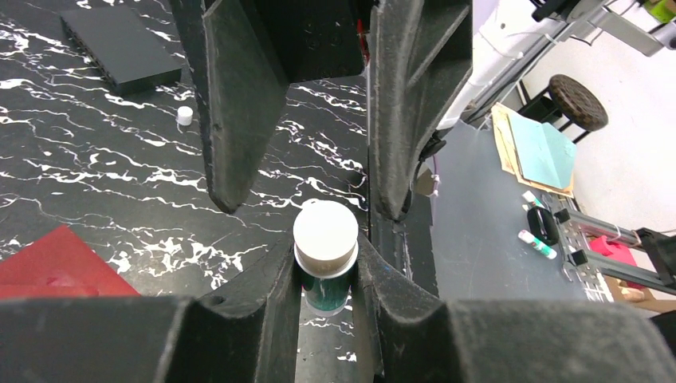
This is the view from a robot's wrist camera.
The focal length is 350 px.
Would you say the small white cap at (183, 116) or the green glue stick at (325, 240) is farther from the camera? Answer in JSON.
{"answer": "small white cap"}
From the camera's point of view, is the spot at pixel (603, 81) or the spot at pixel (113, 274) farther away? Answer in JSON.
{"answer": "spot at pixel (603, 81)"}
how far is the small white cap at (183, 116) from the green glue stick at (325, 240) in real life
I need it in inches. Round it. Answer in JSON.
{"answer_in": 19}
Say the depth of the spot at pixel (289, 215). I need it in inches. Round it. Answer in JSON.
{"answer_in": 20}
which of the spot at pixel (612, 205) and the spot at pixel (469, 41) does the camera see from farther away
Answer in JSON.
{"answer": "spot at pixel (612, 205)"}
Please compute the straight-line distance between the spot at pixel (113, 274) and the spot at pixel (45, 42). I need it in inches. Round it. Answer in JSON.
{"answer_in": 15}
